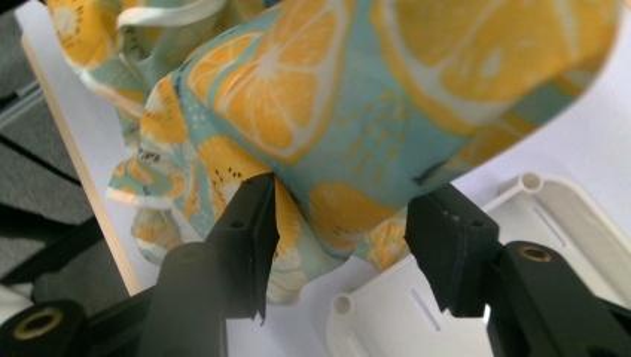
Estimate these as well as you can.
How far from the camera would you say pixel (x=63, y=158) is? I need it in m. about 1.096 m
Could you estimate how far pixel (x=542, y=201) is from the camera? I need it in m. about 0.255 m
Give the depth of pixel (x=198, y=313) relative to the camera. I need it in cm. about 5.3 cm
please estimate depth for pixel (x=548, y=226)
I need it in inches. about 10.0 in
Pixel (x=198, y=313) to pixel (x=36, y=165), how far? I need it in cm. about 139.8 cm
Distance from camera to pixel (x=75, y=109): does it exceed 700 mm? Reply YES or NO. NO
